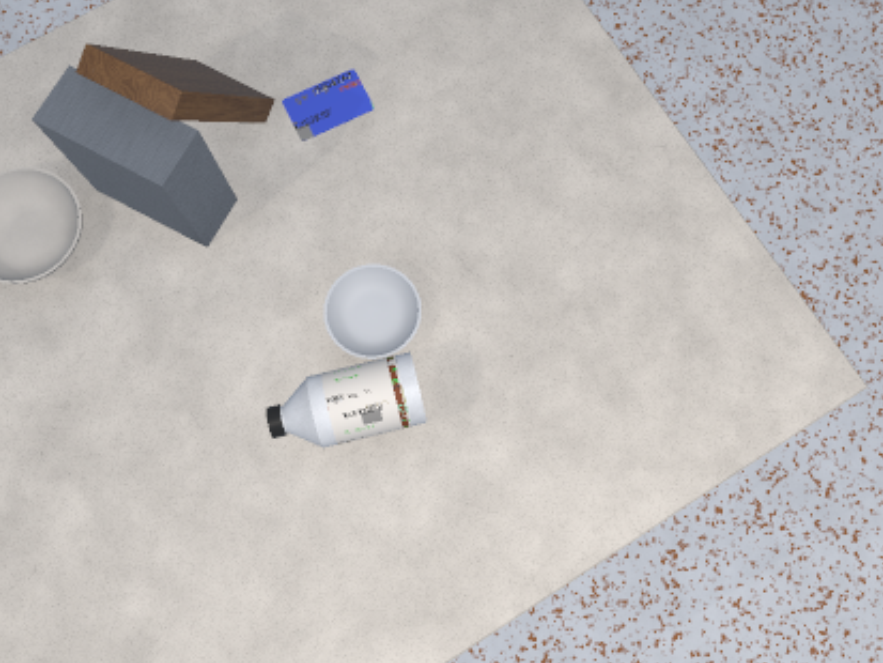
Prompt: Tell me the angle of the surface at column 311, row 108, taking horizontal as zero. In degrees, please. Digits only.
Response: 0

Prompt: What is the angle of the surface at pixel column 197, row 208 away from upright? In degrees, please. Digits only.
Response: 0

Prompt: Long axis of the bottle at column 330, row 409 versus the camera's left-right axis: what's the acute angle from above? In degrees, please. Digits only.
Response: 14

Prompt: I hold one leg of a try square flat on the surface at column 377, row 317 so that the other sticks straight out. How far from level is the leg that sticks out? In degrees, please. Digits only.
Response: 90

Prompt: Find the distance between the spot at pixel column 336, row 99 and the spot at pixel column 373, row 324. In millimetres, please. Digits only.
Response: 253

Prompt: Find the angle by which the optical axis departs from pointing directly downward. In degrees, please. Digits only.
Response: 14

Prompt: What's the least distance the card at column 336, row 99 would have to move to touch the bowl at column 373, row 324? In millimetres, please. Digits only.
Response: 160

